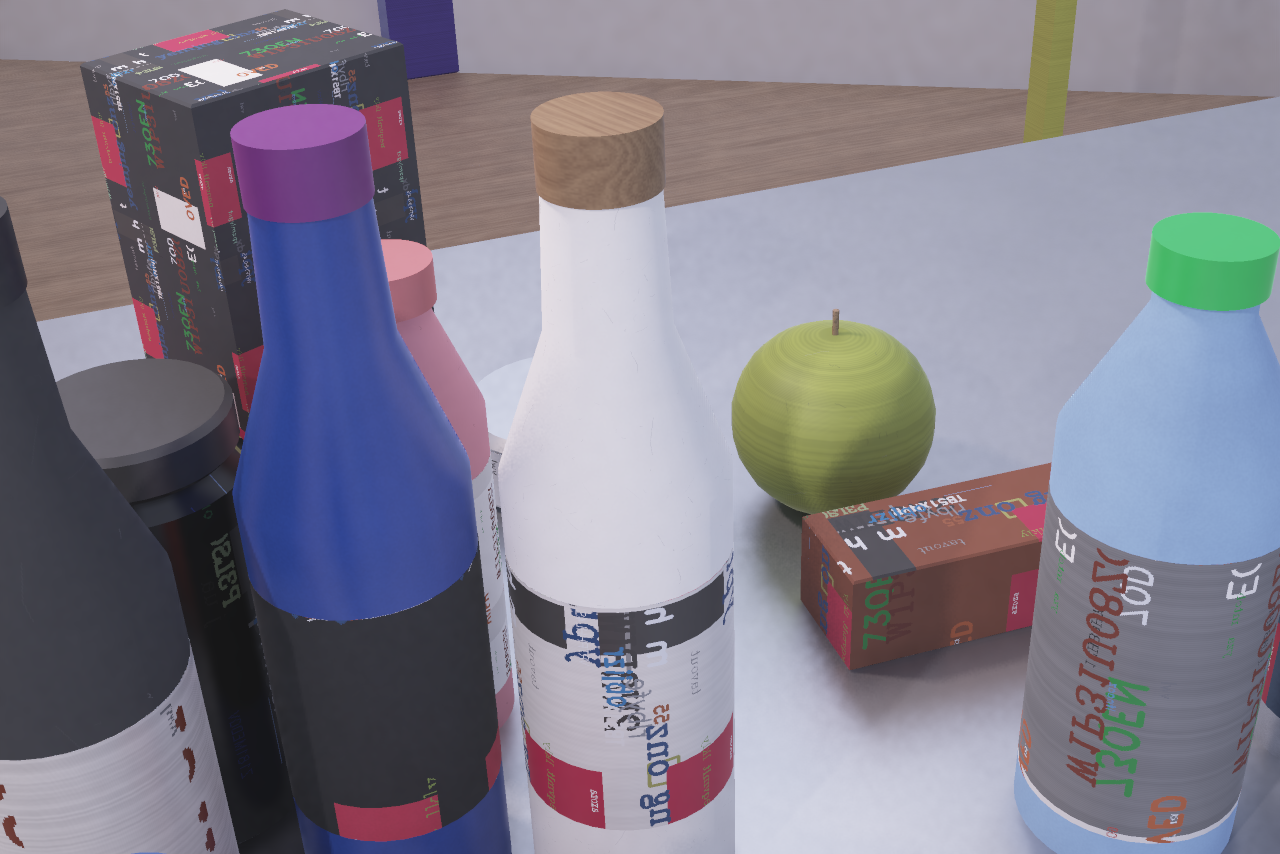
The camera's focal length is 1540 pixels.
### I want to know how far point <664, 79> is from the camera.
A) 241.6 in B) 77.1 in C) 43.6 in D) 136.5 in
D) 136.5 in

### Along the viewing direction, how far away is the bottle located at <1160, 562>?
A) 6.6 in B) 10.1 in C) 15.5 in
C) 15.5 in

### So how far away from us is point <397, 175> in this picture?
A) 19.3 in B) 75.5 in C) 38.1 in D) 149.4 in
A) 19.3 in

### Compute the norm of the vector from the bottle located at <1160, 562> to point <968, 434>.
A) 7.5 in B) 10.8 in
B) 10.8 in

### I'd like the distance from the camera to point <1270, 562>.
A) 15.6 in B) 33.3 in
A) 15.6 in

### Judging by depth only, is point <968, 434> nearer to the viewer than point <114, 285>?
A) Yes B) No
A) Yes

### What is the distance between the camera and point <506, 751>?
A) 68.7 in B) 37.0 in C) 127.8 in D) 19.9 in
D) 19.9 in

